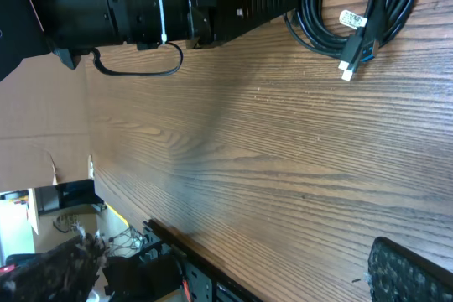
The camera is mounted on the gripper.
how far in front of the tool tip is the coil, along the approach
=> Approx. 17.6 centimeters.
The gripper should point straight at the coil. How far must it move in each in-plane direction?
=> 9.2 centimeters right and 7.3 centimeters up.
